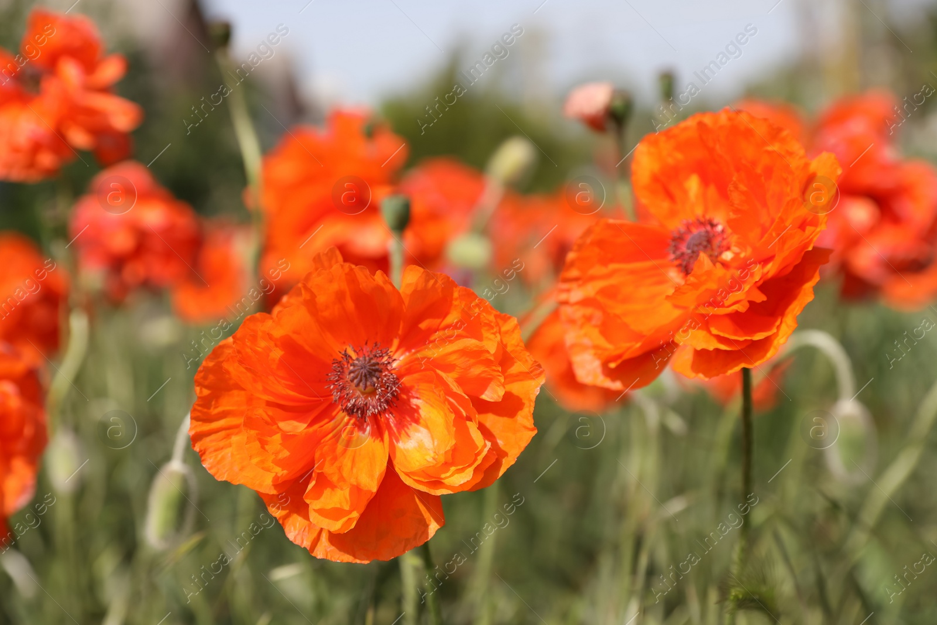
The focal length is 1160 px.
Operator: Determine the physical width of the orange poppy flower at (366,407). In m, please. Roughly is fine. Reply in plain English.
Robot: Just about 0.08 m.
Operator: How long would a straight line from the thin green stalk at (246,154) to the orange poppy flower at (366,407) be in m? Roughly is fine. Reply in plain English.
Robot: ~0.11 m
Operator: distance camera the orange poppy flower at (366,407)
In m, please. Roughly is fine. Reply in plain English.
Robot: It's roughly 0.27 m from the lens.
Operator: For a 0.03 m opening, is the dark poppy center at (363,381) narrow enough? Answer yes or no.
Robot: Yes.
